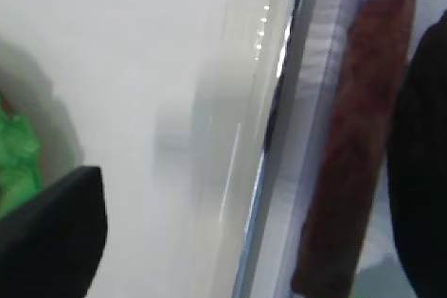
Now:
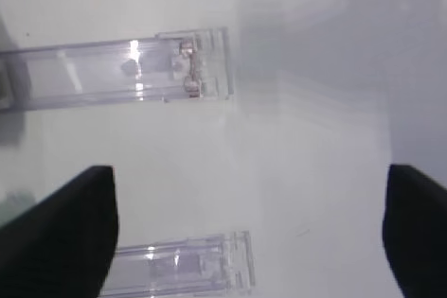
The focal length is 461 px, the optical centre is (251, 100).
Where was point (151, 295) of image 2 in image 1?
out of view
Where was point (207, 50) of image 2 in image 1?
out of view
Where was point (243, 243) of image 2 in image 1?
out of view
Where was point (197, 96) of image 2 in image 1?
out of view
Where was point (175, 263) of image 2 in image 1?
out of view
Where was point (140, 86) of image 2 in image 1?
out of view
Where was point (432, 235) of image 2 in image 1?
on the gripper
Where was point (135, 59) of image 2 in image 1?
out of view
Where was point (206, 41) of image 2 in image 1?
out of view
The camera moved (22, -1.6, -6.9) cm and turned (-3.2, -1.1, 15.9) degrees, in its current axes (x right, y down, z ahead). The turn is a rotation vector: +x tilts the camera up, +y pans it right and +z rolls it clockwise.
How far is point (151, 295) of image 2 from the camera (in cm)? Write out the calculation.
In image 1: out of view, so can't triangulate
Depth by eye ≈ 28.9 cm
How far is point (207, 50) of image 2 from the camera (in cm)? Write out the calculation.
In image 1: out of view, so can't triangulate
Depth by eye ≈ 24.9 cm
